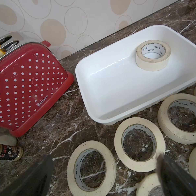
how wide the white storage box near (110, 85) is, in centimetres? 35.2
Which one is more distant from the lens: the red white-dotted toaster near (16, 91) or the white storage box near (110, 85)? white storage box
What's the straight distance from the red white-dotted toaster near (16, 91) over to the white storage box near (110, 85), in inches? 10.9
